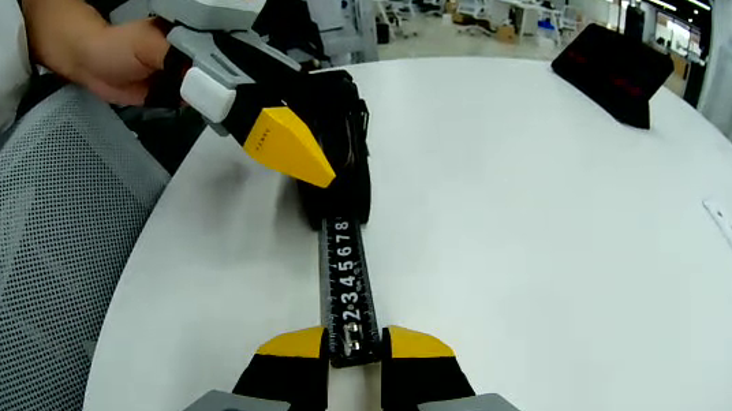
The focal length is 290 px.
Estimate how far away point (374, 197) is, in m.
0.21
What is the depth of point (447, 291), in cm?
14.5
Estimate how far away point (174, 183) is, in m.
0.26
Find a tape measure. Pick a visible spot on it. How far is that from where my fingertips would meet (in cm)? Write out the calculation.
Where the fingertips would meet: at (366, 314), depth ≈ 12.5 cm
Tape measure: at (347, 301), depth ≈ 12.2 cm
Forward = object depth - fingertip depth = 12.2 - 12.5 = -0.3 cm
Right of the fingertips ≈ -0.8 cm
Down from the fingertips ≈ -0.9 cm
Total distance = √(forward² + right² + down²) = √((-0.3)² + (-0.8)² + (-0.9)²) = 1.2 cm
